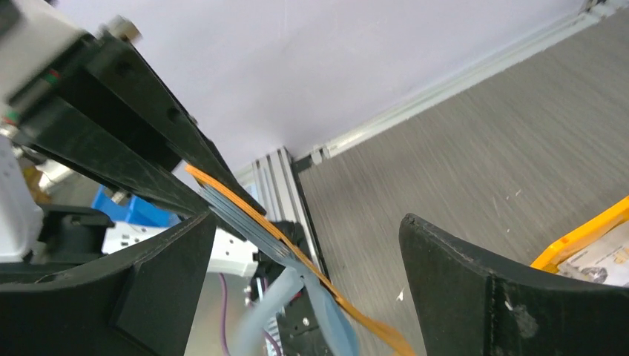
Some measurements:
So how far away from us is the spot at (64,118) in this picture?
14.1 centimeters from the camera.
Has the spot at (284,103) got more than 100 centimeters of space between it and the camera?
No
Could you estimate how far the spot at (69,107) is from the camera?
That's 14.2 centimeters.
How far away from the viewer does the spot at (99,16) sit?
Roughly 47.8 centimeters.
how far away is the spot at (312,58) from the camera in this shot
Estimated at 61.3 centimeters.
